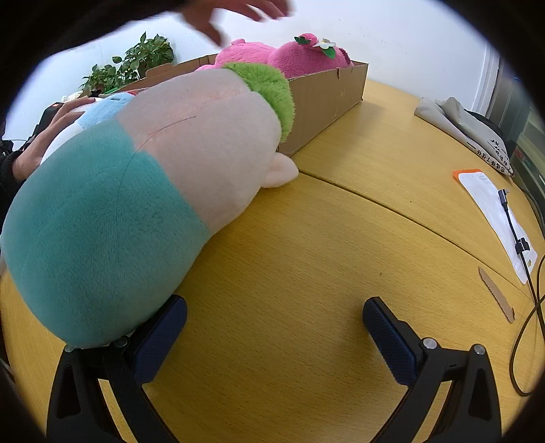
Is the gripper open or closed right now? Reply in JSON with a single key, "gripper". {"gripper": "open"}
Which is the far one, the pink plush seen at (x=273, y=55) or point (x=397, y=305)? the pink plush seen at (x=273, y=55)
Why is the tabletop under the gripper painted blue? The tabletop isn't blue; it's a yellowish wood color.
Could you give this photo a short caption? Plush toys on a wooden table
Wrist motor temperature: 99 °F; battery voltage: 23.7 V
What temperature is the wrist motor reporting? The wrist motor is reporting 99 °F.
